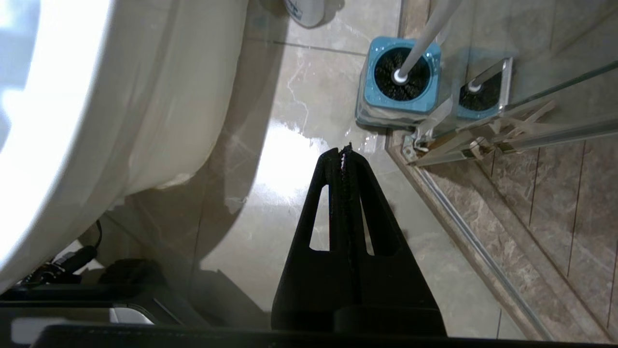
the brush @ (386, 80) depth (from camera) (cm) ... 43
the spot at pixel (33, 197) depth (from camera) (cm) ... 21
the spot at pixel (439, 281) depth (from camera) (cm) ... 56
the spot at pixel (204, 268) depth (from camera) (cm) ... 61
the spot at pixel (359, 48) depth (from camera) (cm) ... 61
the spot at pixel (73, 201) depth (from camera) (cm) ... 23
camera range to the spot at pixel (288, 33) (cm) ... 62
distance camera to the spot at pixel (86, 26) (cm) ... 20
